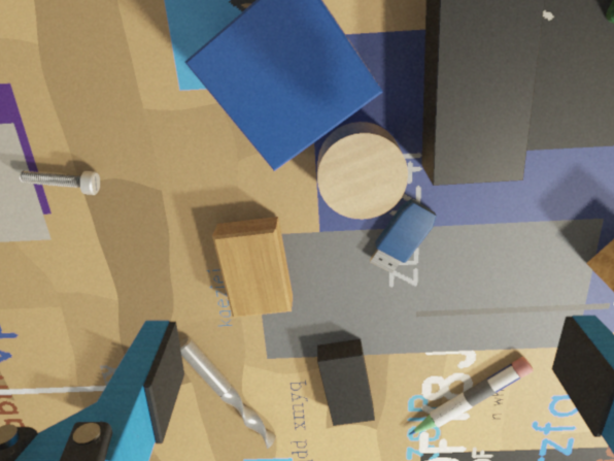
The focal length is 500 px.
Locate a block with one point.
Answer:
(284, 71)

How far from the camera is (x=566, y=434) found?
324 millimetres

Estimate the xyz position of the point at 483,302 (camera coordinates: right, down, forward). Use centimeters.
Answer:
(10.0, 4.1, 28.1)

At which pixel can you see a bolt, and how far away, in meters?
(83,180), 0.243 meters

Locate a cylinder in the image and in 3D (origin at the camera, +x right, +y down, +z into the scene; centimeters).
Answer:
(362, 170), at (2.5, -2.7, 22.6)

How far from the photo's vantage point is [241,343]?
298 millimetres

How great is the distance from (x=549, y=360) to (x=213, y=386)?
0.666 ft

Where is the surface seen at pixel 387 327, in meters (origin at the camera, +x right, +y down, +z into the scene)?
(0.047, 0.057, 0.290)

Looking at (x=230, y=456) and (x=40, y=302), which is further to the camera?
(x=230, y=456)

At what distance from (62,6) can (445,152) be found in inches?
7.04

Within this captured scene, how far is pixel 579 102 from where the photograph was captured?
0.758ft

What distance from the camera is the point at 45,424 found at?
0.330m

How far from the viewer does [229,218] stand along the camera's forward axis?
0.859 ft

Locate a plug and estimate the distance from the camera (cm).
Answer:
(403, 235), 25.5 cm

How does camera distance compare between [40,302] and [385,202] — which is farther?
[40,302]

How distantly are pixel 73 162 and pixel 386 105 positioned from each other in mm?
157

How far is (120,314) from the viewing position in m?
0.290

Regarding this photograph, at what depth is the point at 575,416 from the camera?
316mm

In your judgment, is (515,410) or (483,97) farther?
(515,410)

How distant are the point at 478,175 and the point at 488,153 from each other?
0.011 m

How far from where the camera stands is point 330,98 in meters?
0.183
